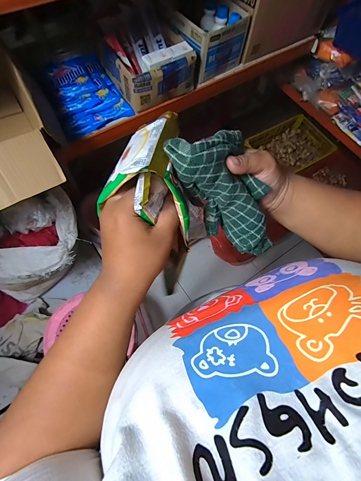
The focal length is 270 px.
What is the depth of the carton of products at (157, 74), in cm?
65.7
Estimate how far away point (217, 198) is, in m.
0.270
